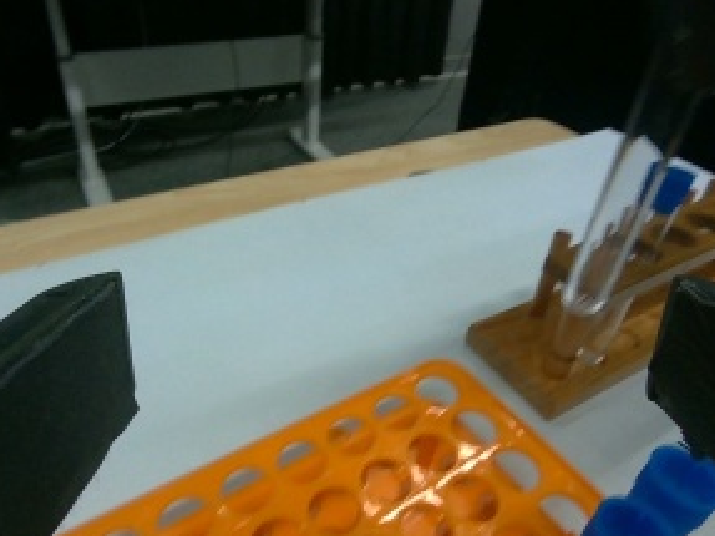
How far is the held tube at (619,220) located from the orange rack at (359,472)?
12.3 centimeters
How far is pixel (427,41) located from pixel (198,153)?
133.1 centimeters
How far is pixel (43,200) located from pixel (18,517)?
182.0 centimeters
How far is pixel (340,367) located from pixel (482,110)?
143.3 centimeters
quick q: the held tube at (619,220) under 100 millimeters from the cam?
no
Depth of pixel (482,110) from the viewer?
159.1 centimeters
